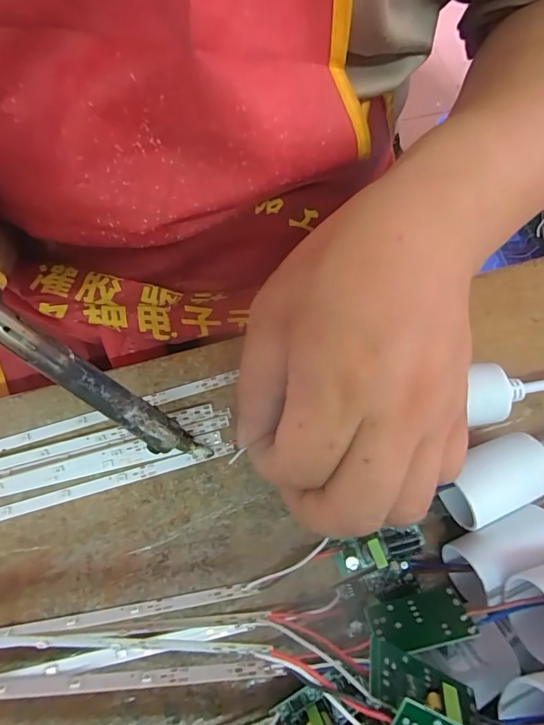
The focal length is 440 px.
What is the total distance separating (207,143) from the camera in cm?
18.8

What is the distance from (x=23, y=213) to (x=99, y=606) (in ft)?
0.599

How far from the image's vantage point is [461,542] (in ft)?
0.582

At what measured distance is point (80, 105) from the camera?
173mm

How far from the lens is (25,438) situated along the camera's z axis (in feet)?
0.658

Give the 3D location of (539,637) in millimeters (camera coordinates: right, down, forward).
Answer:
(92, 95, 150)

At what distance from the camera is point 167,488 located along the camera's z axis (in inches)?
7.84

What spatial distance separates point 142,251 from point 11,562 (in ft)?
0.545

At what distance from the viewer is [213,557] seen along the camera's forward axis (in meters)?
0.190

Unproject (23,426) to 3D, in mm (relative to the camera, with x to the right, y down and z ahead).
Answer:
(-117, 30, 205)

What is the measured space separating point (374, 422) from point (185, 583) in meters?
0.113

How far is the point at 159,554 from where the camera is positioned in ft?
0.623

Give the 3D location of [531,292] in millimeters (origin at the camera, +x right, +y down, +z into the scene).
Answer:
(142, -39, 239)

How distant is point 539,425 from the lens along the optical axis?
0.708 ft

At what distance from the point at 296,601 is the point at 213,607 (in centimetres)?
3.5

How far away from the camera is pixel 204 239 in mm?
252

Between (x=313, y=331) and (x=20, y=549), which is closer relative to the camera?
(x=313, y=331)

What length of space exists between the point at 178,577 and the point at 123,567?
0.024 metres

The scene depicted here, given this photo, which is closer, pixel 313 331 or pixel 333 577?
pixel 313 331
